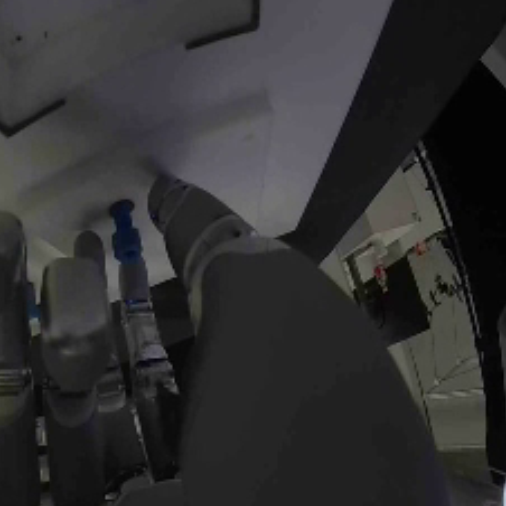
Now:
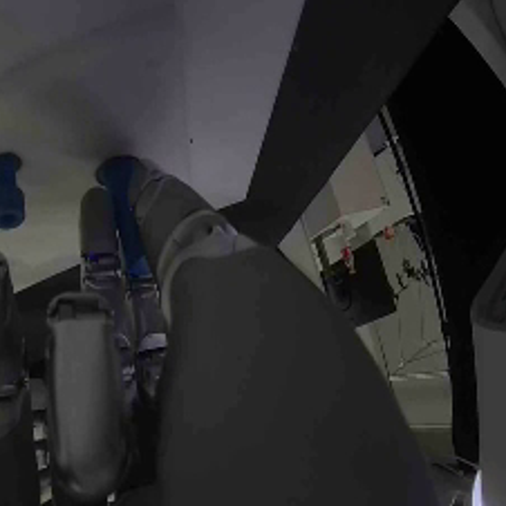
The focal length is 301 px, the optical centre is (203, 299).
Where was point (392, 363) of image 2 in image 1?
[426, 382]
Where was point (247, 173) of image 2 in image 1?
[301, 206]
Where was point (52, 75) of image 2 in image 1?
[174, 141]
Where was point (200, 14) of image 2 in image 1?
[285, 94]
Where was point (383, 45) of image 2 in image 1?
[419, 99]
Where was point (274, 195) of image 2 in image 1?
[320, 225]
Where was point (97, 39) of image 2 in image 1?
[211, 115]
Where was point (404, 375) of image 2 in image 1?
[439, 393]
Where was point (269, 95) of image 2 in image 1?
[327, 147]
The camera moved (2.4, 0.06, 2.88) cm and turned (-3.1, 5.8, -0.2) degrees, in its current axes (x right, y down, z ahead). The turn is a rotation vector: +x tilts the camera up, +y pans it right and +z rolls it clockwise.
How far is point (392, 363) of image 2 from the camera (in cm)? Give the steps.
Same point in image 1: (426, 382)
Lens distortion: too large to triangulate
Depth by eye ≈ 374.0 cm
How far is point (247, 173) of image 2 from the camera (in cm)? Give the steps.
Same point in image 1: (301, 206)
Lens distortion: too large to triangulate
Depth by eye ≈ 20.4 cm
